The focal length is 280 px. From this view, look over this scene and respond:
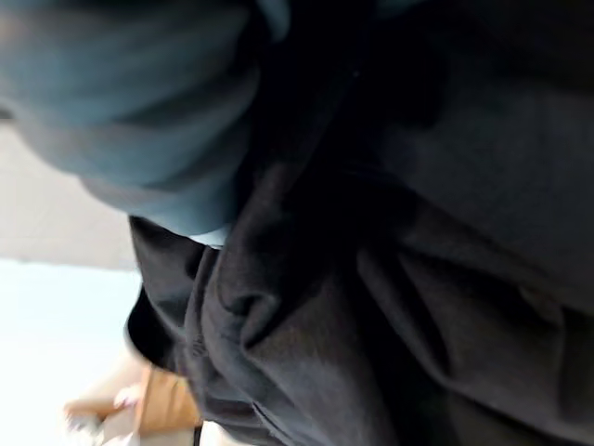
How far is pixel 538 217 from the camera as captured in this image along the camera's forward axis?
7.2cm

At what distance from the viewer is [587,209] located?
0.071m

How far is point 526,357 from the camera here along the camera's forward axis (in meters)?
0.074

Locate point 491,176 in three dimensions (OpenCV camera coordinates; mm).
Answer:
(53, -15, 73)

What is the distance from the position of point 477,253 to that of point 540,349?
0.033 m

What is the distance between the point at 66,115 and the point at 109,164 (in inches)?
0.47

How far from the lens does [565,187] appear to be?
0.230ft

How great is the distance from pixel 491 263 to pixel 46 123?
0.355 feet

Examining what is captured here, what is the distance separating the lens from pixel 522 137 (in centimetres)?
6.9

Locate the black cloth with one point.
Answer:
[352,308]

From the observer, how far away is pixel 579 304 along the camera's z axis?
0.073 metres

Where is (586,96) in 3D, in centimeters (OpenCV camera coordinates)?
(9.0, -4.2, 8.2)

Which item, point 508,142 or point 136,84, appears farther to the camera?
point 508,142

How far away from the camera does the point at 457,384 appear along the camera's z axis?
7.4 cm

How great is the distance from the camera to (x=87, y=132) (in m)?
0.054

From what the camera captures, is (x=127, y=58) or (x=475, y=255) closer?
(x=127, y=58)
